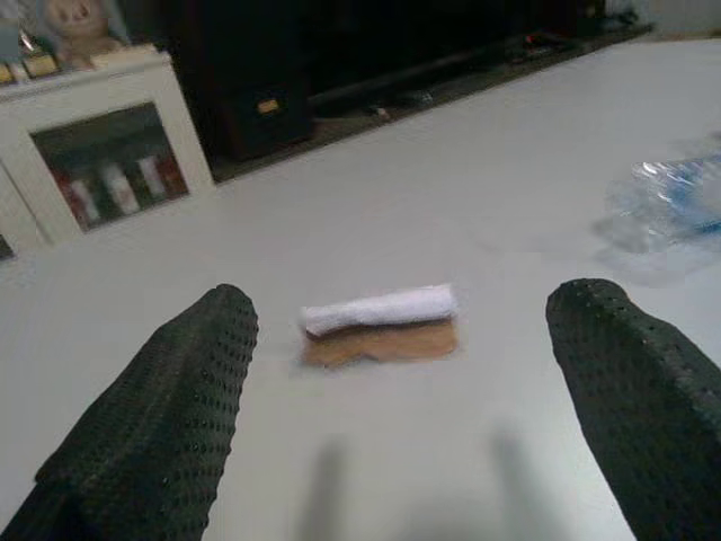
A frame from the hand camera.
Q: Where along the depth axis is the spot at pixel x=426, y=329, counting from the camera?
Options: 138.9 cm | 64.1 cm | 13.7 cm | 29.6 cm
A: 29.6 cm
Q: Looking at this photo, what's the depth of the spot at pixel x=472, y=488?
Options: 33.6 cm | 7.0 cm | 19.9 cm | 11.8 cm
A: 19.9 cm
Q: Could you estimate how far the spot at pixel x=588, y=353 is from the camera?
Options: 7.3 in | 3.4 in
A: 3.4 in
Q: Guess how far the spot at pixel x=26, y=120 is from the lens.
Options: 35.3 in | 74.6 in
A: 35.3 in
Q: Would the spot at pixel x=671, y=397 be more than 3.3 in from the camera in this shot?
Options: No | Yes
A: No
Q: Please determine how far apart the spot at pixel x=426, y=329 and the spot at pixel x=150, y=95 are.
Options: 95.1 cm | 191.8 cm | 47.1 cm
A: 95.1 cm
